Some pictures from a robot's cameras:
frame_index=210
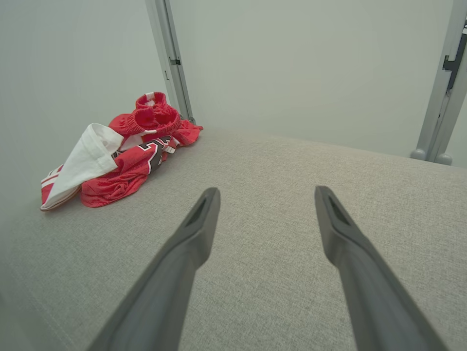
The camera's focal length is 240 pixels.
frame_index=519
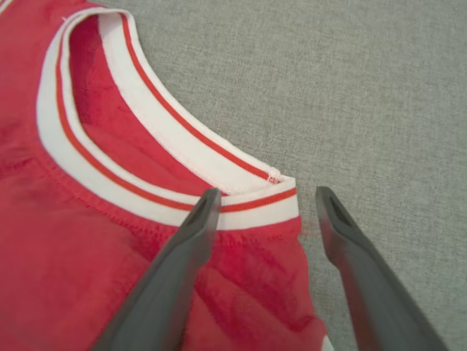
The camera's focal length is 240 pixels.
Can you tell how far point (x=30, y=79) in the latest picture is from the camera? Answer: 14.1 centimeters
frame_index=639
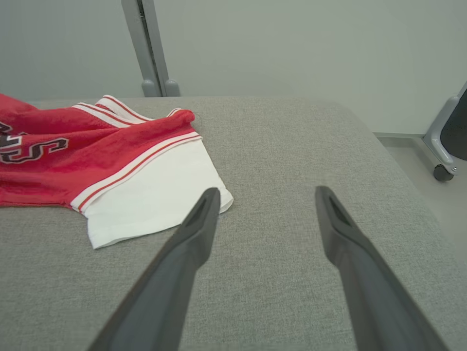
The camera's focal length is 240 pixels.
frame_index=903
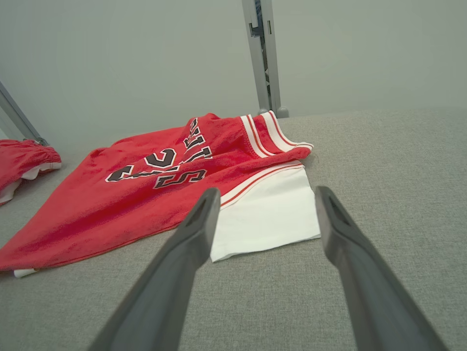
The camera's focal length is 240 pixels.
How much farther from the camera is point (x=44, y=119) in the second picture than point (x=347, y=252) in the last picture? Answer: 6.0 centimeters
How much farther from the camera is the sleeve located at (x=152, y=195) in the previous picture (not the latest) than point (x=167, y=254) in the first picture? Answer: 19.2 centimeters
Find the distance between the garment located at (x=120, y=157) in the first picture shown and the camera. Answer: 38.6 centimeters
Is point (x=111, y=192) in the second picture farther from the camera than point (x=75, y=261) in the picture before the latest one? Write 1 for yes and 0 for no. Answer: 0
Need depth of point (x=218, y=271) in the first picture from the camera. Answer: 25.0 centimeters
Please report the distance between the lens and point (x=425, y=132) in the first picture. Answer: 65.0 centimeters
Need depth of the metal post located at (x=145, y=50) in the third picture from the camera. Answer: 71.1 centimeters
